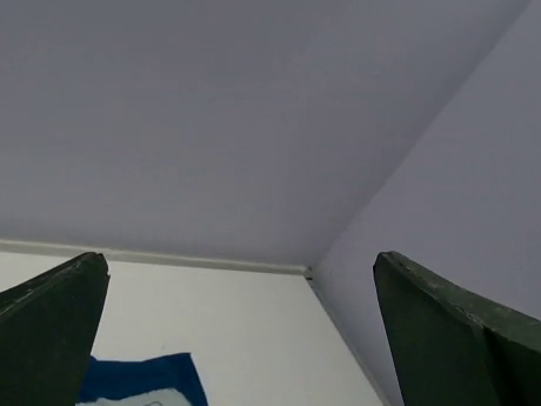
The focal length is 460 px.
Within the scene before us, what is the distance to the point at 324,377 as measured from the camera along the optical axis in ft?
2.893

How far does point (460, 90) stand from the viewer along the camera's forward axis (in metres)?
0.951

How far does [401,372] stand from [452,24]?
823 millimetres

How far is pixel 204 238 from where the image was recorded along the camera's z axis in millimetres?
957

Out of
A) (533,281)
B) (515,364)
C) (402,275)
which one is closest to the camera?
(515,364)

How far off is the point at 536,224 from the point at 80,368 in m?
0.861

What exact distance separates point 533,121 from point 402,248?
35.5cm

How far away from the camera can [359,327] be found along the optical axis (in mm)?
1067

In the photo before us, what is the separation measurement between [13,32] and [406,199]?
80.2 centimetres

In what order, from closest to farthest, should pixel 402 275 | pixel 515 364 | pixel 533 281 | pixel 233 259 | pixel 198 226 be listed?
pixel 515 364
pixel 402 275
pixel 533 281
pixel 198 226
pixel 233 259

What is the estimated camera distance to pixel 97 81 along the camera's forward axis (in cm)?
63.0

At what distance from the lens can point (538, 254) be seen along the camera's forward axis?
0.804m

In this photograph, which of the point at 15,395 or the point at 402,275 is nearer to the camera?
the point at 15,395

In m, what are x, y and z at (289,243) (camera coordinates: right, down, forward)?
(0.045, 0.095, 1.090)

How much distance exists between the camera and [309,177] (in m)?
0.953

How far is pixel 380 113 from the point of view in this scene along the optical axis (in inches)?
35.47

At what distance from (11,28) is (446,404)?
61.9 cm

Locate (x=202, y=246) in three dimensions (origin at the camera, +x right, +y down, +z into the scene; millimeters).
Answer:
(-144, 93, 974)

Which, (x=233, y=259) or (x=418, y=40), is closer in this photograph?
(x=418, y=40)

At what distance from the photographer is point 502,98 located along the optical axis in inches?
34.71

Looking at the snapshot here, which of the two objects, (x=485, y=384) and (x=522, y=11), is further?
(x=522, y=11)

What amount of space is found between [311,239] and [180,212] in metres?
0.370

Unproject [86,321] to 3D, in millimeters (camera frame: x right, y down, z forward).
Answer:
(-52, 34, 128)
